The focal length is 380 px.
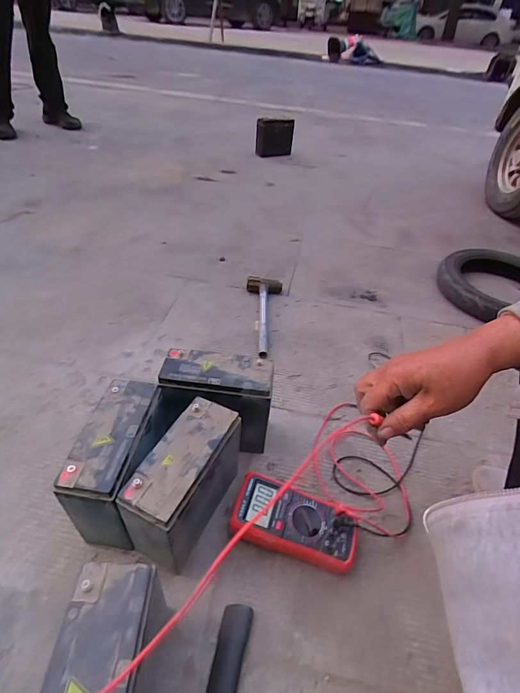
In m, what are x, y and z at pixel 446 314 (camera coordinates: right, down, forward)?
(0.519, -0.088, 1.060)

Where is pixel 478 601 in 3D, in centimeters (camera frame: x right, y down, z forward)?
(11.7, 13.7, 20.5)

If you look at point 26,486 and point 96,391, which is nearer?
point 26,486

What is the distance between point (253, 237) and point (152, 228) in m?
0.350

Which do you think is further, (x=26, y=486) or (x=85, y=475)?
(x=26, y=486)

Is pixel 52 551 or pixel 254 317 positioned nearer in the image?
pixel 52 551

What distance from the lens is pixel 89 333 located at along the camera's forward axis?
884 millimetres

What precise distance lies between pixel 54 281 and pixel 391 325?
2.984 feet

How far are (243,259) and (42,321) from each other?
58.6 centimetres

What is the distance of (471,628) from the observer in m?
0.204

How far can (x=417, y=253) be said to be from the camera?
1.375 m

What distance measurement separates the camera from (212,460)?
1.611 ft

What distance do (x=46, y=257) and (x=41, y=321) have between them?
30.6 centimetres

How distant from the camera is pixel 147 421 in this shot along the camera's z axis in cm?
53.8

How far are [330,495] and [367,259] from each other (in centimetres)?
87.1

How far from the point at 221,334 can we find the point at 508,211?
4.563 feet

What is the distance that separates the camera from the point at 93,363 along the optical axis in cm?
82.0

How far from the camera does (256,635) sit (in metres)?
0.490

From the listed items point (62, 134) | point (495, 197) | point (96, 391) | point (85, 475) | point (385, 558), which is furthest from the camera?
point (62, 134)

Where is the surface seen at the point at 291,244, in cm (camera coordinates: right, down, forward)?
(10.7, -35.0, 131.7)

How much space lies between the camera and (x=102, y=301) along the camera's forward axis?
981mm

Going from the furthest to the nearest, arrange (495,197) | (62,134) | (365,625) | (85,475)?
(62,134)
(495,197)
(365,625)
(85,475)

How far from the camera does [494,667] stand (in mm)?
186
